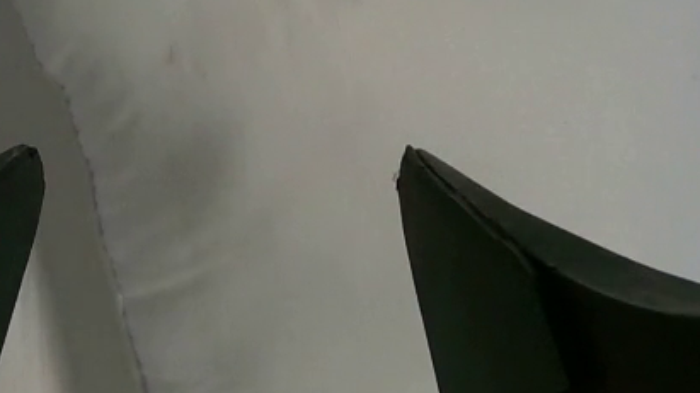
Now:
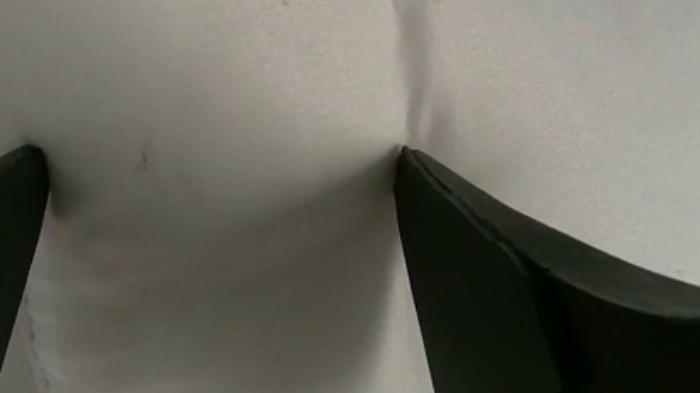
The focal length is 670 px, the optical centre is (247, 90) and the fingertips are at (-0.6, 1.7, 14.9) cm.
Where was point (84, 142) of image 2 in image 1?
[128, 51]
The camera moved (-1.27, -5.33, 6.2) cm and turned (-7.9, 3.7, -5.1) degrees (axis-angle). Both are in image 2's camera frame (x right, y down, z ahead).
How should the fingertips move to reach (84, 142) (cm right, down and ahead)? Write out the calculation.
In image 1: (128, 51)
Lens distortion: small
Corrected for the turn = (128, 51) rotated by (7.9, -3.7, 5.1) degrees = (88, -57)
Shift in y = -57 - 142 = -199 px
Pixels from centre = -57 - 90 = -147 px
Depth = (focal length * move down - pixels from centre * move ahead) / shift = (670 * (-5.33) - (-147) * 6.2) / (-199) = (-3571.1 - (-911.4)) / (-199) = -2659.7 / (-199) = 13.4 cm
Right of the camera = (x - centre x) * depth / focal length = (84 - 247) * 13.4 / 670 = -3.3 cm
Down from the camera = (y - centre y) * depth / focal length = (142 - 90) * 13.4 / 670 = 1.0 cm
Offset = (right, down, depth) - fingertips = (-3.3, 1.0, 13.4) - (-0.6, 1.7, 14.9) = (-2.7, -0.7, -1.5) cm
Between the fingers? maybe
